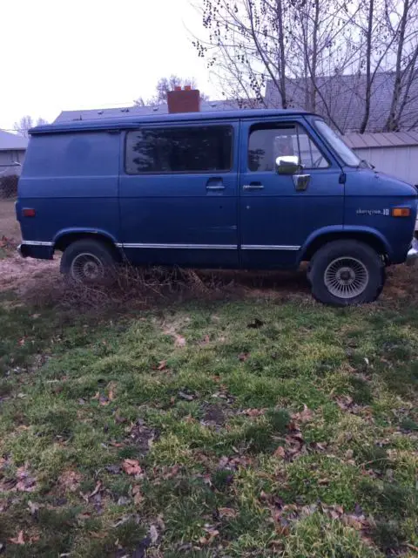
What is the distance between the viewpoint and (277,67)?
1015 centimetres

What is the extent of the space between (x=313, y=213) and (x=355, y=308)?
1.14 meters

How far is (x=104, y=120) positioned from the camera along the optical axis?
19.4 feet

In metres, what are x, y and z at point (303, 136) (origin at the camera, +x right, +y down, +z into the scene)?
(1.05, -1.58, 5.26)

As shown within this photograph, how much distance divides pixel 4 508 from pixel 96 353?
1.95m

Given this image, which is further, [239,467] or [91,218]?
[91,218]

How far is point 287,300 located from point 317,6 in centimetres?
699

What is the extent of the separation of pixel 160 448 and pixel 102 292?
3.08 metres

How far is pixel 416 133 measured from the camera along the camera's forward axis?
9250 mm

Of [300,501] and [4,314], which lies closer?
[300,501]

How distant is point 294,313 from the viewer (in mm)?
5121

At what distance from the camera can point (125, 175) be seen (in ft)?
18.8

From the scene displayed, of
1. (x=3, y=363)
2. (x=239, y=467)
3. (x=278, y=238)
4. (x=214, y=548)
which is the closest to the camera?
(x=214, y=548)

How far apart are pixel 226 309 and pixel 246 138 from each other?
1.96 m

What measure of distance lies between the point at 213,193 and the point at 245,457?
330 centimetres

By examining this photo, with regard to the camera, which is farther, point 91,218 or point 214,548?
point 91,218

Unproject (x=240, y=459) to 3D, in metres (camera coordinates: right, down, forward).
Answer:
(0.19, 1.10, 2.88)

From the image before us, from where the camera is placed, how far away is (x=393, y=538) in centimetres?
226

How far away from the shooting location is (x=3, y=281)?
740 centimetres

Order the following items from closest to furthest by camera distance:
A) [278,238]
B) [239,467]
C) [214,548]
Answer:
1. [214,548]
2. [239,467]
3. [278,238]

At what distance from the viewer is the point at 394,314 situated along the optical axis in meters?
4.95

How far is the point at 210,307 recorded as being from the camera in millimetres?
5539

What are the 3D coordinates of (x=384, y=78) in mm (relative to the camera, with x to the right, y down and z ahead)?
(3988, -4562, 10758)
